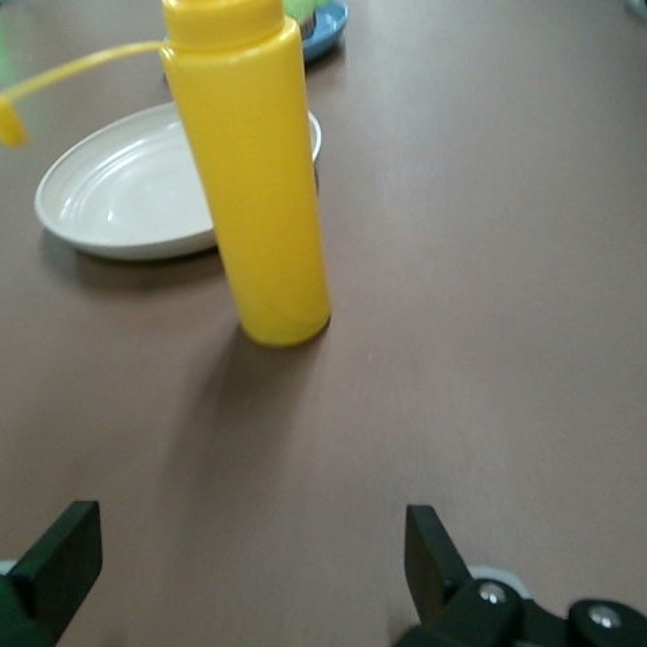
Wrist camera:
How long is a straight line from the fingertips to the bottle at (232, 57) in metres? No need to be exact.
0.14
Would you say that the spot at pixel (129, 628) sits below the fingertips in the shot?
yes
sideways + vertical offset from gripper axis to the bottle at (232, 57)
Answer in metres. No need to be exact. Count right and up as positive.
-0.01, 0.14
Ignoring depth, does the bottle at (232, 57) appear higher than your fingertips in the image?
yes
